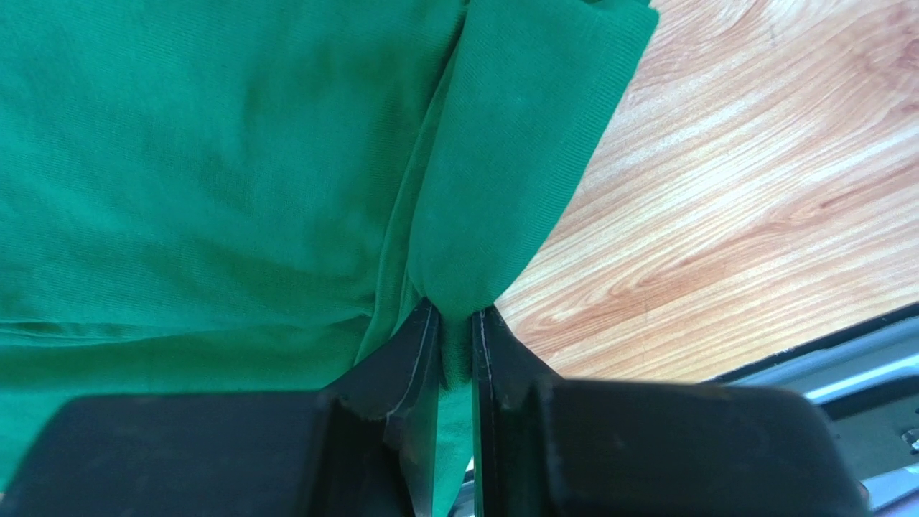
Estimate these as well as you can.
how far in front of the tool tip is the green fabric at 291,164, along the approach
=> About 1.0 inches along the axis.
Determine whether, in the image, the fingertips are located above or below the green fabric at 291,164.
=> In the image, the fingertips are below the green fabric at 291,164.
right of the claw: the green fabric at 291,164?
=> No.
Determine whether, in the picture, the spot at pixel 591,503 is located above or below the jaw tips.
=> In the picture, the spot at pixel 591,503 is below the jaw tips.
